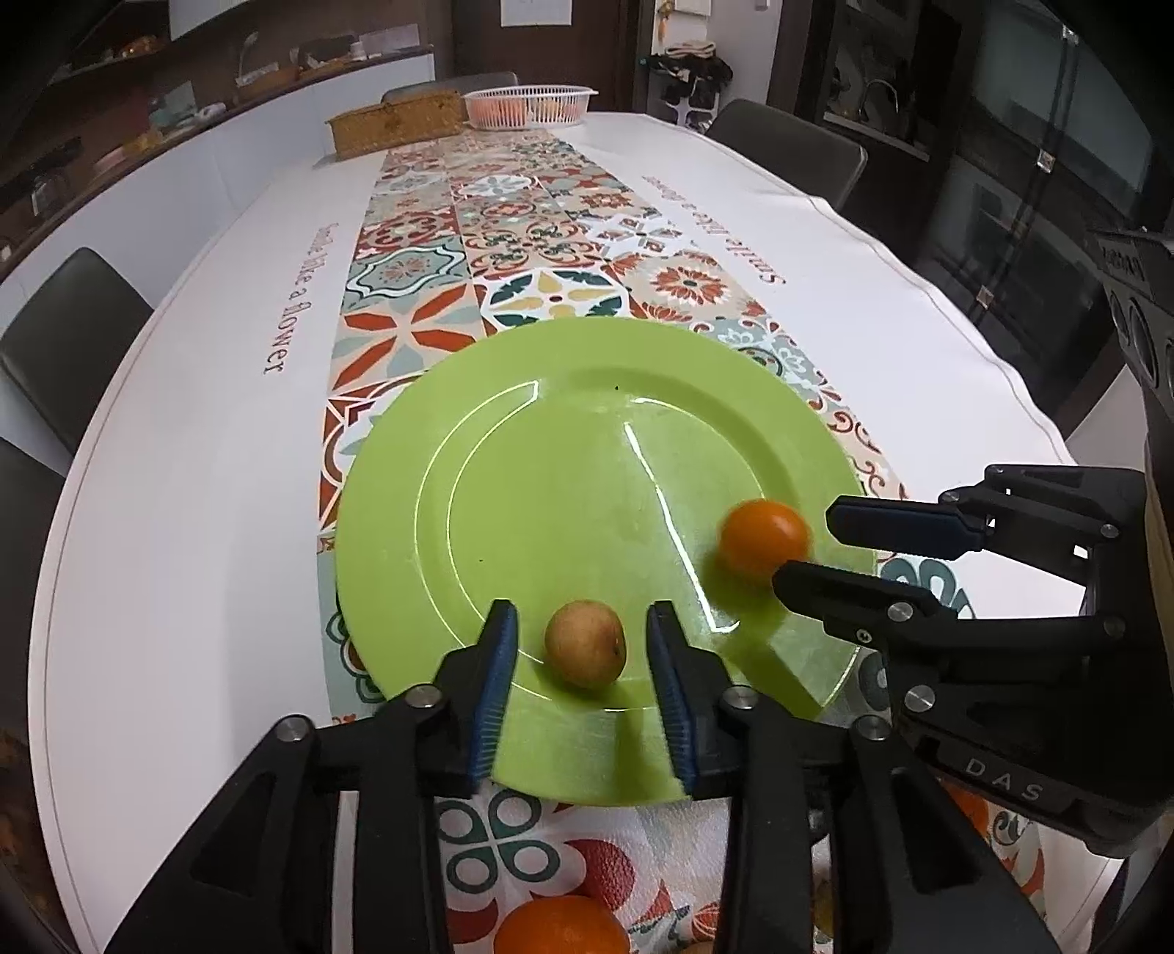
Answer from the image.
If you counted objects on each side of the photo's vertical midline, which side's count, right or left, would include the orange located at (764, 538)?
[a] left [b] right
b
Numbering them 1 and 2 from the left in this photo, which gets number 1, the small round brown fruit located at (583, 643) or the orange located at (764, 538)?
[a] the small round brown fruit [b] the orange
a
